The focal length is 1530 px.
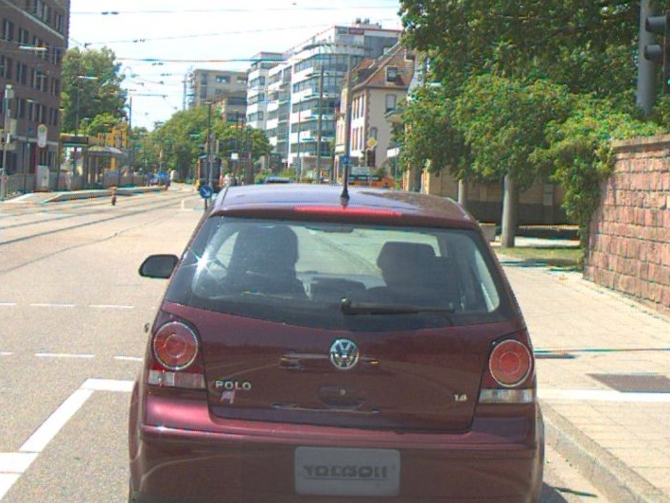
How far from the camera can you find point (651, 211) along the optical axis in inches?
777

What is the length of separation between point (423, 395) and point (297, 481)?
544 millimetres

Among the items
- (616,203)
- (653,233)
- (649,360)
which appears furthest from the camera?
(616,203)

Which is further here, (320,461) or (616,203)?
(616,203)

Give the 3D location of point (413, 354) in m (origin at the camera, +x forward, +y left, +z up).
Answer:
(5.52, -0.28, -0.35)

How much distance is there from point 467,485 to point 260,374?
827 mm

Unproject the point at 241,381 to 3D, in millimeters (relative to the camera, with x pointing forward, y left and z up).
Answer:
(5512, 336, -441)

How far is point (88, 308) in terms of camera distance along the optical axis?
55.5 ft

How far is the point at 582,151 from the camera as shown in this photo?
22.6 meters

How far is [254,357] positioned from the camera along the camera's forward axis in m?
5.55

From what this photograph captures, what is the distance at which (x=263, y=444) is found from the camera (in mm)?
5445

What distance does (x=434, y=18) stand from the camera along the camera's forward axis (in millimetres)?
29668

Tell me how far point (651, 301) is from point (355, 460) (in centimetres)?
1452

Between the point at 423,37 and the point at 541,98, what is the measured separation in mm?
9764

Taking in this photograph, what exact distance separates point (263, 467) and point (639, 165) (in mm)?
15757

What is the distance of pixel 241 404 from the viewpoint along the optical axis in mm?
5559

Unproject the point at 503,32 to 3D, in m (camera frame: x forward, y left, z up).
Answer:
(29.74, -3.31, 4.08)

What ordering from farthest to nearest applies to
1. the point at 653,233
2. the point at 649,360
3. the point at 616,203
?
1. the point at 616,203
2. the point at 653,233
3. the point at 649,360

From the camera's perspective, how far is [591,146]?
881 inches

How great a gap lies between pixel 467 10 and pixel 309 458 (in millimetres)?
21495

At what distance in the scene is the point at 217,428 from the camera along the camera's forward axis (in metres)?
5.51

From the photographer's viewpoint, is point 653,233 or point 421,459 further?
point 653,233

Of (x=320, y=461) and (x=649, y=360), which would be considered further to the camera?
(x=649, y=360)
